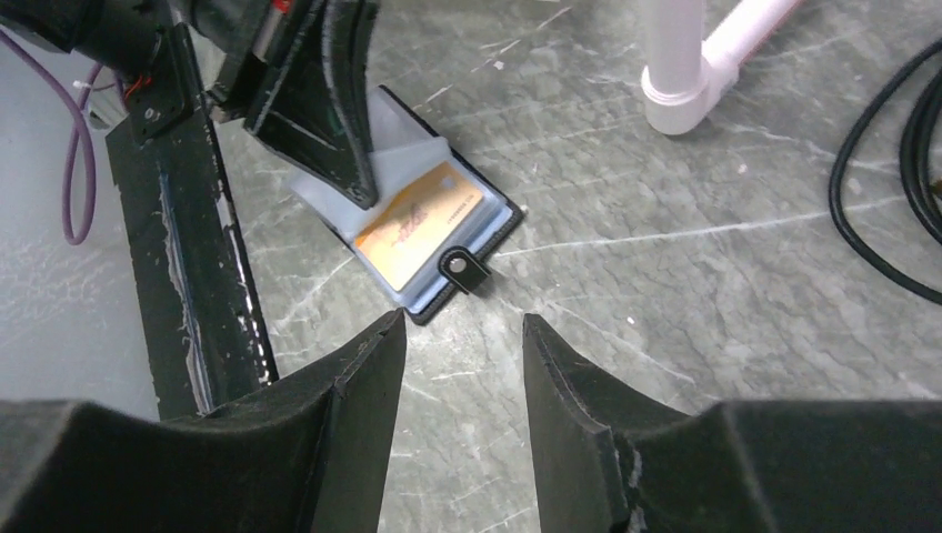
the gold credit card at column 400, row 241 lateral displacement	Left: 4.8cm.
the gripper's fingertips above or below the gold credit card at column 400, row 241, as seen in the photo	Below.
